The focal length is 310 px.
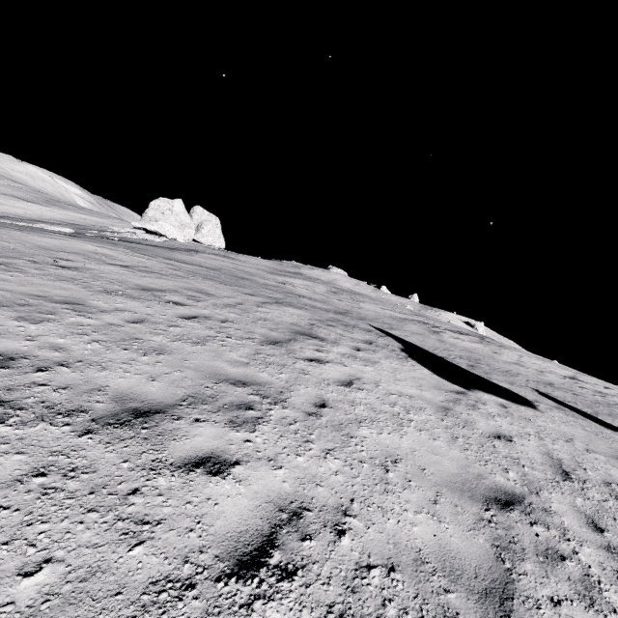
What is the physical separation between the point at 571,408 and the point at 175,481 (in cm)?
1232

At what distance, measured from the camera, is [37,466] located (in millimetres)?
2723

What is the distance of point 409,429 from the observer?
17.7 ft

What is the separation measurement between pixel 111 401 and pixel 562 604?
5.21 metres

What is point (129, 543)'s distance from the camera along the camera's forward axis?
7.73 feet

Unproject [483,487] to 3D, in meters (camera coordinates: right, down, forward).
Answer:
(2.47, 2.53, 4.38)

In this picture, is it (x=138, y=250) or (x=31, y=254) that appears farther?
(x=138, y=250)

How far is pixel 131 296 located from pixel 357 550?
735 cm

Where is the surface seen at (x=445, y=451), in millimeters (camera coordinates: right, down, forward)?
(2225, 2319, 5031)

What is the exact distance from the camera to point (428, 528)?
3.36m

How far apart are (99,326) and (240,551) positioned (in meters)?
4.79

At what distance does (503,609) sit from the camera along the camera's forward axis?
2.72m

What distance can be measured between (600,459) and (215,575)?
8.36m

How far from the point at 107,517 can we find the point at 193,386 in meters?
2.23

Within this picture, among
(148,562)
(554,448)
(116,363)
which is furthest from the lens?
(554,448)

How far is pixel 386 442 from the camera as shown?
475 centimetres

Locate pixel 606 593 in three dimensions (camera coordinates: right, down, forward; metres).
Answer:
(3.11, 2.97, 3.23)

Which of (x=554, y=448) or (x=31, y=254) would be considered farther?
(x=31, y=254)

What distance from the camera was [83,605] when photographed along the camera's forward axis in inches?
76.3

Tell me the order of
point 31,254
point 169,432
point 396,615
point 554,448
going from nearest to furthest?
point 396,615
point 169,432
point 554,448
point 31,254

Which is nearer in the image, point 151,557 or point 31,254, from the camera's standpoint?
point 151,557

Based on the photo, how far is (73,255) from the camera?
10078mm

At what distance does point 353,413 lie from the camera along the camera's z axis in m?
5.33
